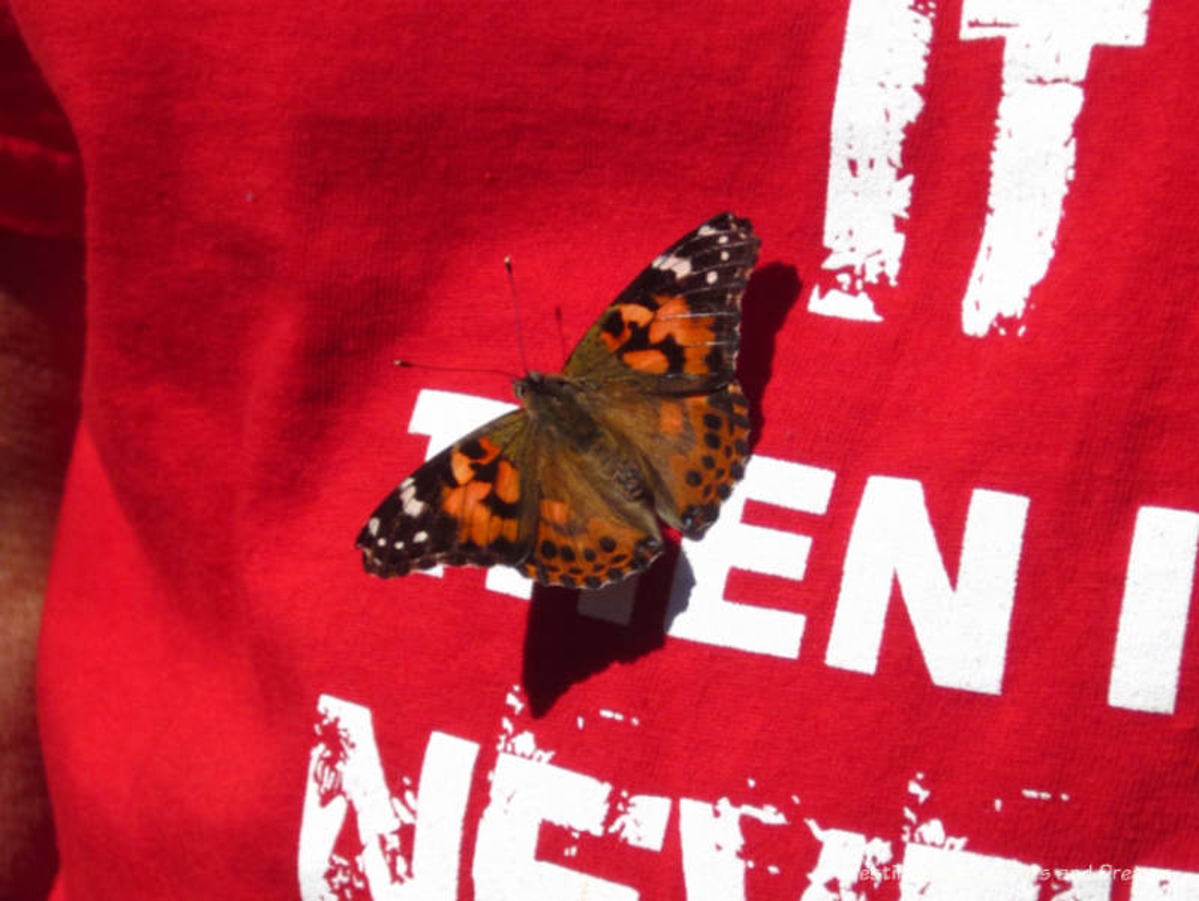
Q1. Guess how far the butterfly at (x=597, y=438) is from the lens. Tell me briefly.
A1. The camera is 6.0 inches from the butterfly at (x=597, y=438).

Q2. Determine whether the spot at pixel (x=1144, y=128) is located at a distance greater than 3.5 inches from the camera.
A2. Yes

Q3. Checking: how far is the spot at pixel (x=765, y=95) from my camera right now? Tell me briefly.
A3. Maybe 5.4 inches.

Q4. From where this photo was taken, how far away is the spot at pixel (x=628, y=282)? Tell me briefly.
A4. Its depth is about 5.7 inches.

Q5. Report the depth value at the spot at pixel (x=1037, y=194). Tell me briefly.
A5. I'd estimate 5.1 inches.

